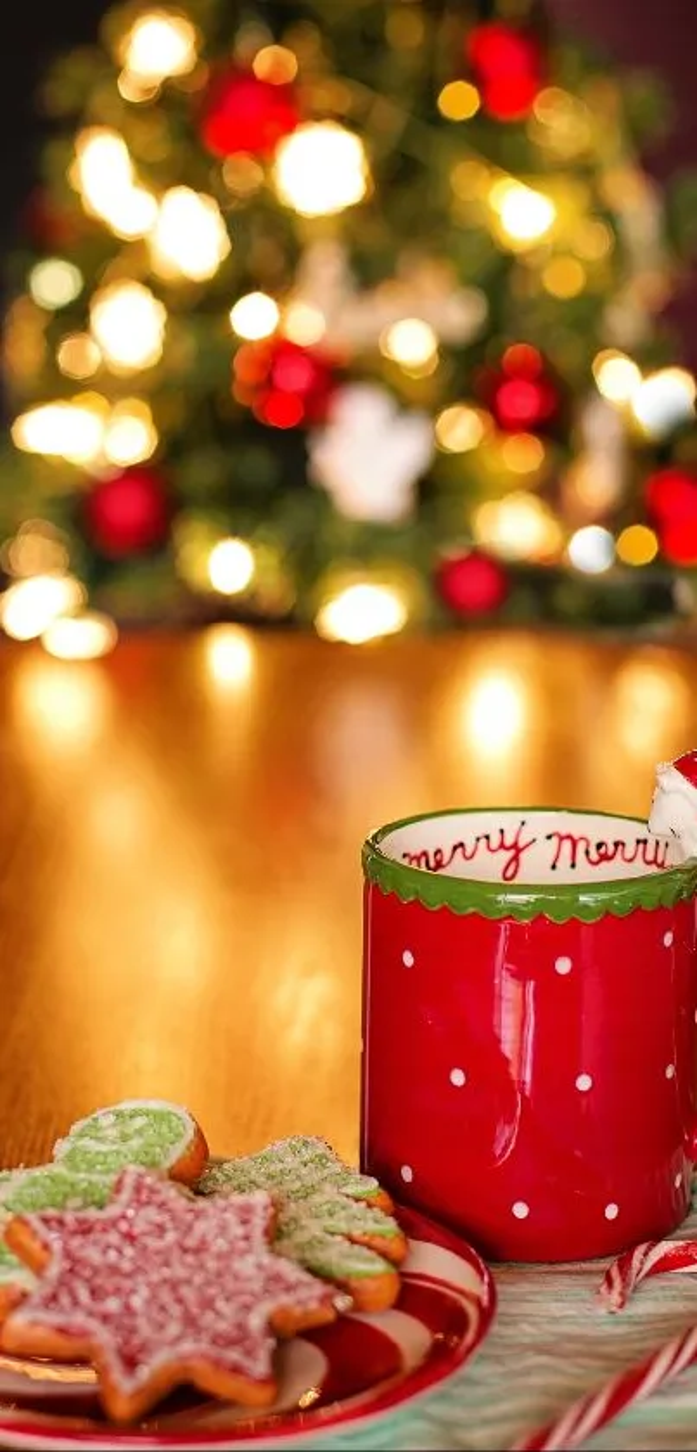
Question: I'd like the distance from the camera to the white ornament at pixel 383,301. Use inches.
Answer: about 73.7 in

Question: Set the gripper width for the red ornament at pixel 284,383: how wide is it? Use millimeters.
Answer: about 68 mm

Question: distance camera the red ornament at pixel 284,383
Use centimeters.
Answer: about 185.4 cm

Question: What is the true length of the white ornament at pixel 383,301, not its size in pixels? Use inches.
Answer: about 5.1 in

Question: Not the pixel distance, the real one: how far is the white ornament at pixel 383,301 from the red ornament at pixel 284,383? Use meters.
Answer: about 0.088 m

